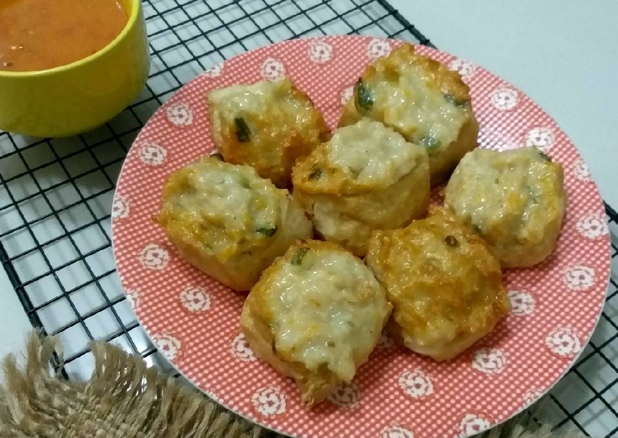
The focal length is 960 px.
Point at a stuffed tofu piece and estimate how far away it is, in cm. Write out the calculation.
Location: (316, 317)
Opposite edges: (303, 401), (331, 243)
Size in pixels = √((331 - 303)² + (401 - 243)²) = 160 px
Actual size ≈ 5.9 cm
Depth = focal length × actual size / size in pixels = 960 × 5.9 / 160 = 35.4 cm
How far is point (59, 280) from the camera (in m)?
0.40
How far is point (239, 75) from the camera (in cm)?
44.1
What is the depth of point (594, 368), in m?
0.39
